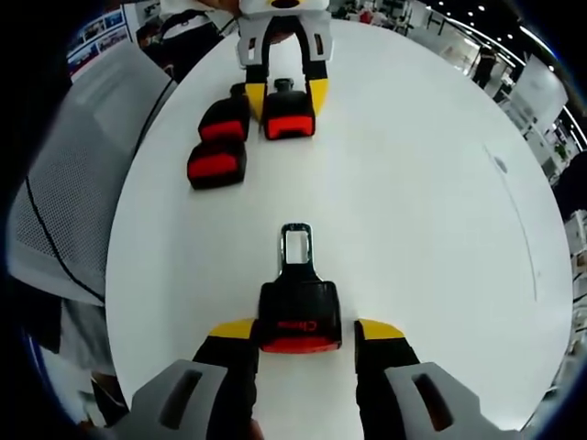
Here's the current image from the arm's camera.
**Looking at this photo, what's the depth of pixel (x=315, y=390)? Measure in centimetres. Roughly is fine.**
11

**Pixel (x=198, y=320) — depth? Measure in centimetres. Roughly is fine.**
13

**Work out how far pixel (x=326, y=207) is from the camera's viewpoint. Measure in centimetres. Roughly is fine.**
16

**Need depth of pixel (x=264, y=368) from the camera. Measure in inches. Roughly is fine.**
5

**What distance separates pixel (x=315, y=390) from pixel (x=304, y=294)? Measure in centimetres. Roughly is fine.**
8

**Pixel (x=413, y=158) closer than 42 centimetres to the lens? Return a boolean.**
true

